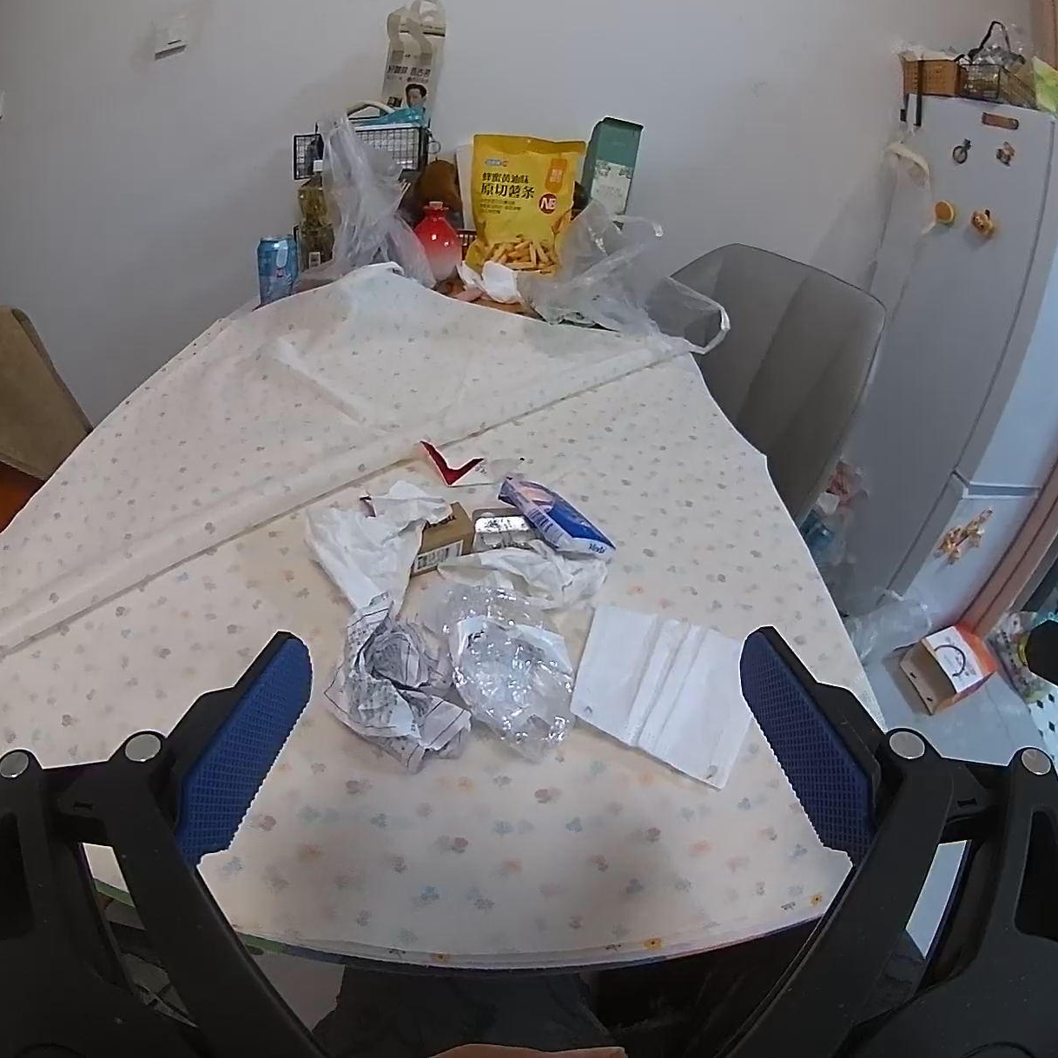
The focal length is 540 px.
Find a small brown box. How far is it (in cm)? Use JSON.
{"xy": [440, 538], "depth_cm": 32.0}
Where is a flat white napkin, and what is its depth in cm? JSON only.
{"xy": [662, 697], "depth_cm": 26.1}
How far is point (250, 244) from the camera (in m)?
1.045
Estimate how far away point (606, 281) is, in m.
0.572
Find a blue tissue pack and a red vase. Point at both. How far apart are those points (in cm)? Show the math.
Blue tissue pack: at (553, 520), depth: about 32.7 cm
Red vase: at (436, 242), depth: about 83.4 cm
Gap in the image plane: about 46.3 cm
Depth gap = 83.4 - 32.7 = 50.7 cm
Total distance = sqrt(gap in the image plane^2 + depth gap^2) = sqrt(46.3^2 + 50.7^2) = 68.7 cm
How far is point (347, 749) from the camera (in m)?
0.230
